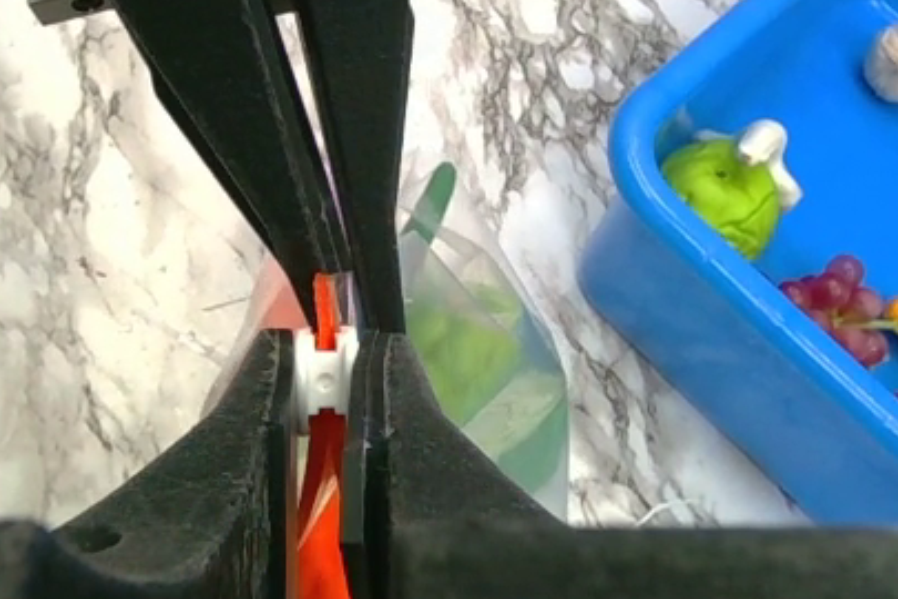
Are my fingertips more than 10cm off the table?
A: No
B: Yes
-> B
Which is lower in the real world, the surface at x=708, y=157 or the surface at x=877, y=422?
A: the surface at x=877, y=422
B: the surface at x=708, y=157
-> B
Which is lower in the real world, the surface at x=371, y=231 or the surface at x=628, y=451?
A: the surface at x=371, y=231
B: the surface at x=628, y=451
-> B
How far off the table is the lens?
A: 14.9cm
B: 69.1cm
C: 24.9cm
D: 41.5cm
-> D
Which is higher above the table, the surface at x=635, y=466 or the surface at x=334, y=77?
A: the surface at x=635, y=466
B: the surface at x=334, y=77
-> B
